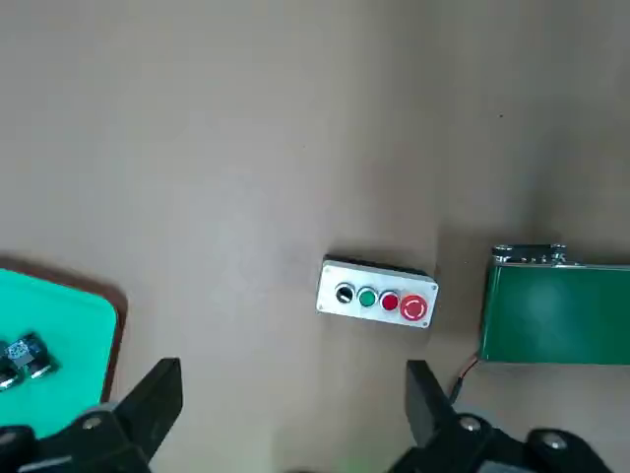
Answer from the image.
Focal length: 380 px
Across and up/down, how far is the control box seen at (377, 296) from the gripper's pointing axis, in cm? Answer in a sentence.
The sideways and vertical offset from the gripper's axis to the control box seen at (377, 296) is 9.0 cm to the right and 7.8 cm down.
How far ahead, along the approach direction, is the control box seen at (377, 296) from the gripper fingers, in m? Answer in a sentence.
The approach-axis offset between the TCP and the control box seen at (377, 296) is 0.395 m.
